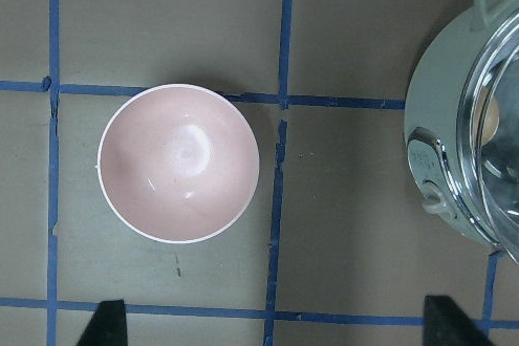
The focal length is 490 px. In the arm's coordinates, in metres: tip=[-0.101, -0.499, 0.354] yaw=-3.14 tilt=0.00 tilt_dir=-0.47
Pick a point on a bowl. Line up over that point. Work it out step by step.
Bowl: at (178, 151)
Spot straight below the gripper: (246, 161)
Error right in the picture ≈ -0.071 m
Error up in the picture ≈ 0.006 m
Picture right, in the arm's axes = (cos(yaw), sin(yaw)) = (cos(-3.14), sin(-3.14)) = (-1.000, -0.002)
Picture up, in the arm's axes = (-sin(yaw), cos(yaw)) = (0.002, -1.000)
Move = error right * picture right + error up * picture up = -0.071 * (-1.000, -0.002) + 0.006 * (0.002, -1.000) = (0.071, -0.006) m
Target = tip + move = (-0.101, -0.499) + (0.071, -0.006) = (-0.030, -0.505) m
Length of the move = sqrt(0.071^2 + (-0.006)^2) = 0.071 m
Lined up before the move (within 0.02 m)? 0.071 >= 0.02, so no
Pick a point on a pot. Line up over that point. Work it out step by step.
Pot: at (472, 62)
Spot straight below the gripper: (246, 161)
Error right in the picture ≈ 0.174 m
Error up in the picture ≈ 0.092 m
Picture right, in the arm's axes = (cos(yaw), sin(yaw)) = (cos(-3.14), sin(-3.14)) = (-1.000, -0.002)
Picture up, in the arm's axes = (-sin(yaw), cos(yaw)) = (0.002, -1.000)
Move = error right * picture right + error up * picture up = 0.174 * (-1.000, -0.002) + 0.092 * (0.002, -1.000) = (-0.174, -0.092) m
Target = tip + move = (-0.101, -0.499) + (-0.174, -0.092) = (-0.275, -0.591) m
Length of the move = sqrt((-0.174)^2 + (-0.092)^2) = 0.197 m
Lined up before the move (within 0.02 m)? 0.197 >= 0.02, so no
